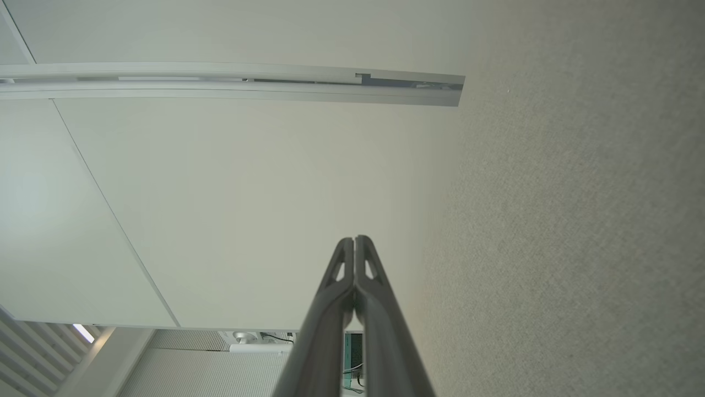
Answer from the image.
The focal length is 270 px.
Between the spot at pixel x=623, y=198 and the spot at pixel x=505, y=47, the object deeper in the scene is the spot at pixel x=505, y=47.
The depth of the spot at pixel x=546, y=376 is 7.1 inches.
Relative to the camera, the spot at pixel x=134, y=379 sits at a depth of 90.5 inches.
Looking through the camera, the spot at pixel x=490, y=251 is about 9.8 inches away.
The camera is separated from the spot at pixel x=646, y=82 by 4.7 inches.
